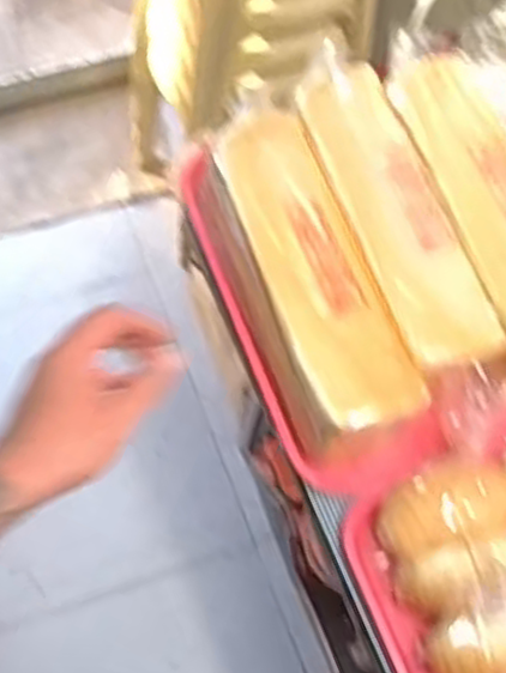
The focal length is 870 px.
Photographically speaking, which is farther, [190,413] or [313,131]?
[190,413]

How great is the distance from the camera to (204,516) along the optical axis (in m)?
1.575

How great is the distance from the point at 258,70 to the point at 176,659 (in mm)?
954

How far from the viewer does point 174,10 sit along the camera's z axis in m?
1.343

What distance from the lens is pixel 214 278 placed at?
0.941 m

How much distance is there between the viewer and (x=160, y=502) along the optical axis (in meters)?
1.599

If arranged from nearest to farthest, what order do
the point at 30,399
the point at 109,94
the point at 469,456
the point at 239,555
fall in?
the point at 30,399 → the point at 469,456 → the point at 239,555 → the point at 109,94

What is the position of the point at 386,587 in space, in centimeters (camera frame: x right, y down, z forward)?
(12.0, 22.9, 80.4)

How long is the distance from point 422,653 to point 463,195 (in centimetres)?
41.9

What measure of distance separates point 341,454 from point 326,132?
1.078 ft

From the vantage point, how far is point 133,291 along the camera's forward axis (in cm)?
178.1

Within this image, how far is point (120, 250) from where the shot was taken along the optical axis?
70.76 inches

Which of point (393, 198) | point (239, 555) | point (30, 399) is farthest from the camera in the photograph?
point (239, 555)

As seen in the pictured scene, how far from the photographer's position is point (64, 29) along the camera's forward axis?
7.097 feet

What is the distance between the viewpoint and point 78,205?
6.022ft

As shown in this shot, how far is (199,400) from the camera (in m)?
1.613

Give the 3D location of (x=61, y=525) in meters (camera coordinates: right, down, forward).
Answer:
(-0.336, 0.332, 1.493)

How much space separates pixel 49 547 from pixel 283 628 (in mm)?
422

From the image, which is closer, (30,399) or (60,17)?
(30,399)

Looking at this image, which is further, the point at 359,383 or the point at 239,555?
the point at 239,555

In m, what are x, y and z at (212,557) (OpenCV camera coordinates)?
(-0.074, 0.400, 1.560)

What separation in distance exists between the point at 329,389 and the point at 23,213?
1.210m

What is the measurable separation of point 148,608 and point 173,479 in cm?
24.8
